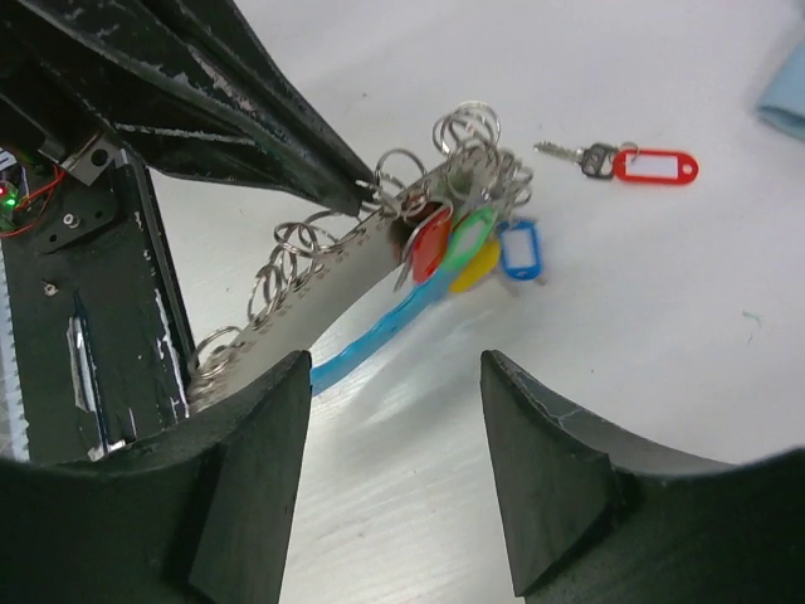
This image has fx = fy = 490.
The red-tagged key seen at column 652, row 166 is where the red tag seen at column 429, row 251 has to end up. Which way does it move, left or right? right
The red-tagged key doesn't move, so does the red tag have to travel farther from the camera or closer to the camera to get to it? farther
